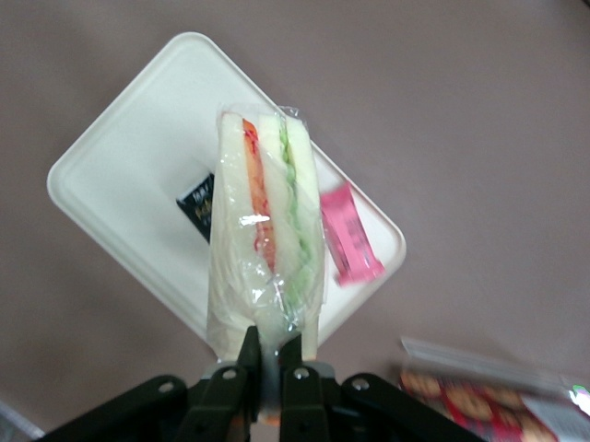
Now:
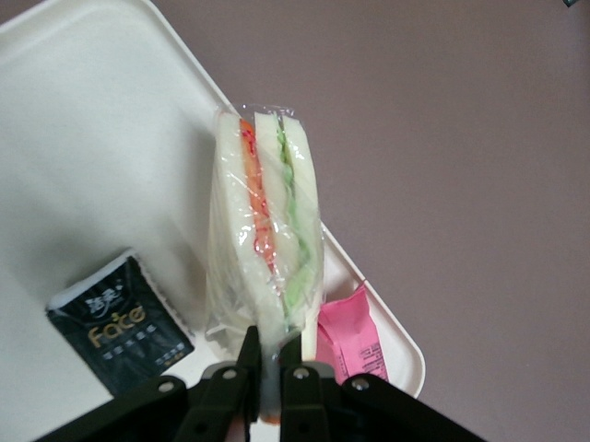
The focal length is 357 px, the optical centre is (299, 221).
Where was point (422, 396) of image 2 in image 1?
[411, 265]
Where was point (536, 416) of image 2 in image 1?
[521, 288]
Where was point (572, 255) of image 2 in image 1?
[548, 157]
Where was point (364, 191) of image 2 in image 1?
[350, 125]
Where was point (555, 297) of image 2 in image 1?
[533, 193]
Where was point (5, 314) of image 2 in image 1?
[160, 208]
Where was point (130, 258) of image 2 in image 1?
[211, 173]
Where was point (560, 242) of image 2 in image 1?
[534, 147]
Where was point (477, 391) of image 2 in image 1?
[460, 265]
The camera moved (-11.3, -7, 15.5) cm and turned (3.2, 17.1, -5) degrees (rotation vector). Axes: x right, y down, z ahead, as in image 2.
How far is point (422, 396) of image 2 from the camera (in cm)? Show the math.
Same point in image 1: (411, 265)
Lens distortion: small
With the camera's turn undone = (411, 265) rotated by (-3.2, -17.1, 5) degrees = (297, 288)
Shift in x = 297 - 422 = -125 px
Pixels from centre = 297 - 299 = -2 px
Depth = (focal length * move right - pixels from centre * move ahead) / shift = (357 * (-11.3) - (-2) * 15.5) / (-125) = (-4034.1 - (-31)) / (-125) = -4003.1 / (-125) = 32.0 cm
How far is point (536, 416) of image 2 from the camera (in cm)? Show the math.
Same point in image 1: (521, 288)
Lens distortion: small
With the camera's turn undone = (521, 288) rotated by (-3.2, -17.1, 5) degrees = (389, 312)
Shift in x = 389 - 536 = -147 px
Pixels from centre = 389 - 299 = 90 px
Depth = (focal length * move right - pixels from centre * move ahead) / shift = (357 * (-11.3) - 90 * 15.5) / (-147) = (-4034.1 - 1395) / (-147) = -5429.1 / (-147) = 36.9 cm
